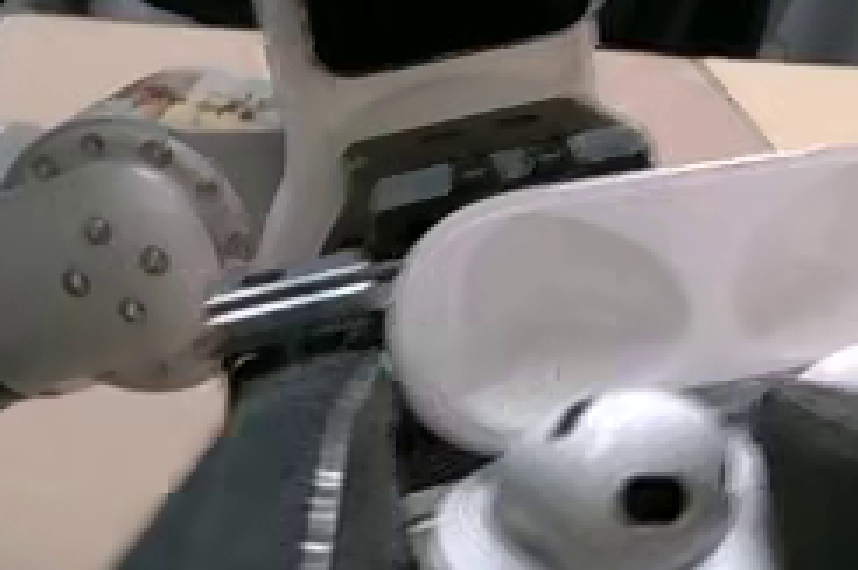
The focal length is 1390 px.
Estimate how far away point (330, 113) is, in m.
0.18
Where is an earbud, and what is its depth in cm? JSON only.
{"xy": [618, 491], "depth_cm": 10.2}
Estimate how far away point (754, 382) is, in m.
0.11
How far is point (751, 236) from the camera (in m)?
0.11
